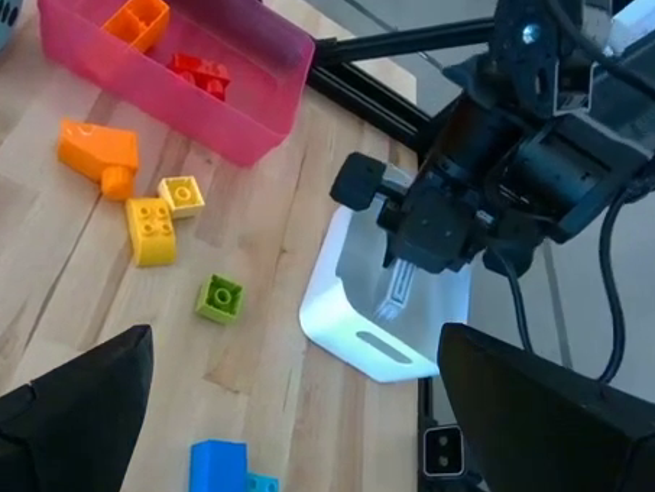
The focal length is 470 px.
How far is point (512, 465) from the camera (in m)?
0.082
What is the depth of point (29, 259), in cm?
35.2
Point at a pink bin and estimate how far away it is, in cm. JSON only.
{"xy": [227, 29], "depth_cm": 56.1}
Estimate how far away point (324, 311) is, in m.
0.410
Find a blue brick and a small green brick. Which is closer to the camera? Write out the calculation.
Blue brick: pixel (217, 456), depth ~ 32.5 cm
Small green brick: pixel (220, 291), depth ~ 39.7 cm
Depths: 32.5 < 39.7
Answer: blue brick
